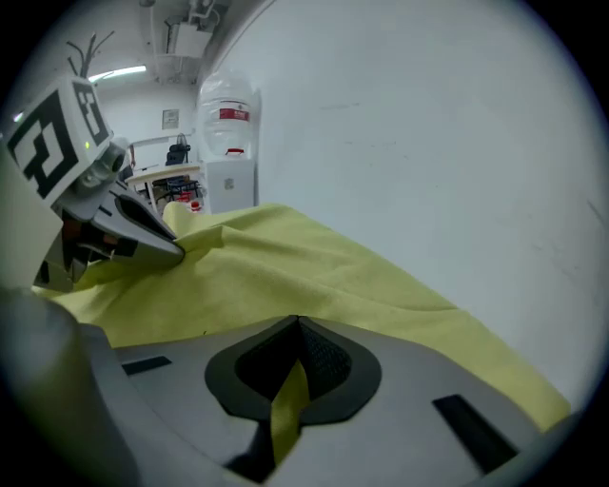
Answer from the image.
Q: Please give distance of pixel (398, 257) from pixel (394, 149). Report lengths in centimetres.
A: Approximately 27.7 cm.
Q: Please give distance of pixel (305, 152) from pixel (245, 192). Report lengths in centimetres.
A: Approximately 49.2 cm.
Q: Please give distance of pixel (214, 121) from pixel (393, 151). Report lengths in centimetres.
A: Approximately 85.5 cm.
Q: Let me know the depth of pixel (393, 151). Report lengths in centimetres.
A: Approximately 28.5 cm.
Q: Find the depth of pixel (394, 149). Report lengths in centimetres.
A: Approximately 28.2 cm.
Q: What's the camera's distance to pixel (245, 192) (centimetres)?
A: Approximately 81.8 cm.
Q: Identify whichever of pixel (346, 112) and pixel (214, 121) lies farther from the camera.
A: Pixel (214, 121).
